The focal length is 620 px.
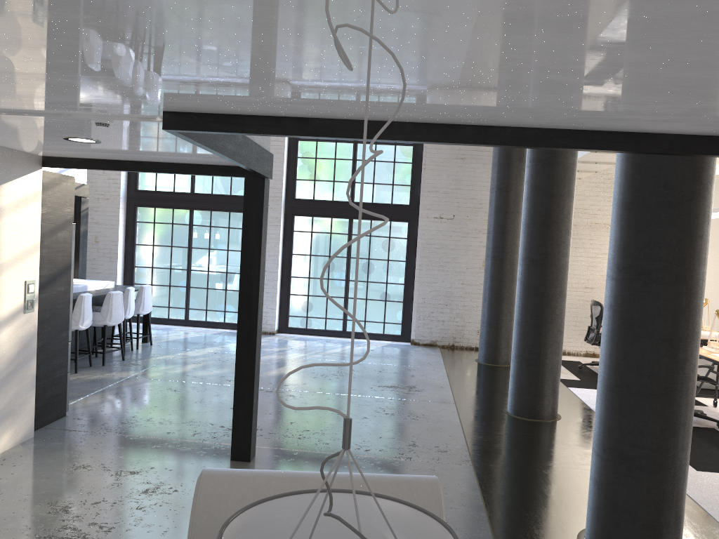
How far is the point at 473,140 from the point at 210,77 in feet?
3.81

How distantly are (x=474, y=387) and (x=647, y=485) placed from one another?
453 centimetres

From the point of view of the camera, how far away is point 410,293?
1138 centimetres

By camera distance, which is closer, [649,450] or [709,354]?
[649,450]

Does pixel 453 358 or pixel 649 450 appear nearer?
pixel 649 450

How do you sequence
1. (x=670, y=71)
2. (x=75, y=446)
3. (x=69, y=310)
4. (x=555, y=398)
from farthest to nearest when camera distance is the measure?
1. (x=555, y=398)
2. (x=69, y=310)
3. (x=75, y=446)
4. (x=670, y=71)

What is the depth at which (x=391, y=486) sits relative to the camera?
2529 millimetres

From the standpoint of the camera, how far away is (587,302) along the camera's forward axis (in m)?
10.9

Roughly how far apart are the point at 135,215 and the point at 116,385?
556 cm

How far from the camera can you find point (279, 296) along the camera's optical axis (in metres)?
11.6

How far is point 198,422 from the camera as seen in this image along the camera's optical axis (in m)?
5.75

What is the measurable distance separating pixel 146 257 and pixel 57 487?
8141 mm

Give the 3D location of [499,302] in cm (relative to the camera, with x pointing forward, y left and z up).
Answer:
(959, -216, -37)

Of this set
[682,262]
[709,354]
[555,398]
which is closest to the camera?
[682,262]

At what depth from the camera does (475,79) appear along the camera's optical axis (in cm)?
201

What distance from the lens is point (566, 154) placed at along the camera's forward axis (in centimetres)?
642

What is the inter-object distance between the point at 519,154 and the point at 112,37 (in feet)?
27.5

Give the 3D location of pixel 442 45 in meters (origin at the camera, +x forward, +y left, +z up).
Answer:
(1.69, -0.22, 0.63)

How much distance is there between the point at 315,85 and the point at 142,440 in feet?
13.0

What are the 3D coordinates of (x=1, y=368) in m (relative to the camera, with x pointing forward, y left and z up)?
(4.63, 2.67, -0.67)

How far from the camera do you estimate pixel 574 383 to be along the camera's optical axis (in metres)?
8.57

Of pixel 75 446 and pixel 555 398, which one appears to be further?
pixel 555 398

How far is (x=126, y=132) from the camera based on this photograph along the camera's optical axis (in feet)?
11.6
